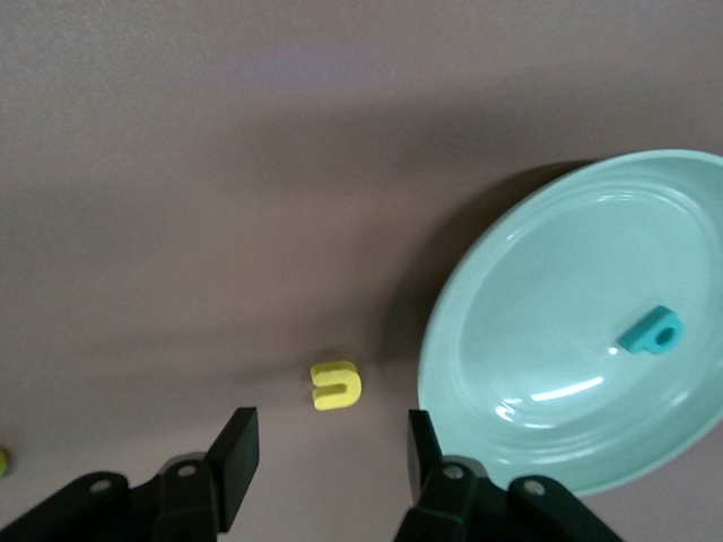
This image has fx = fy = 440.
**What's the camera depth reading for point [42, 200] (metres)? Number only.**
0.168

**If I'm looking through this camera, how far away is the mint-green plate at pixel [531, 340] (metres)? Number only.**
0.230

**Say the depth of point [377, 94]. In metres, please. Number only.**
0.174

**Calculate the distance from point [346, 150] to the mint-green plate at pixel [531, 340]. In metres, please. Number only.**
0.138

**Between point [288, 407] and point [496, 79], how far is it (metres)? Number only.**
0.182

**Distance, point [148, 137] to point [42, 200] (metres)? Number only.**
0.049

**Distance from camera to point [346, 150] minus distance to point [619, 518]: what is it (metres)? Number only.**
-0.127

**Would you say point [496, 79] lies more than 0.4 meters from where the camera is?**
nope

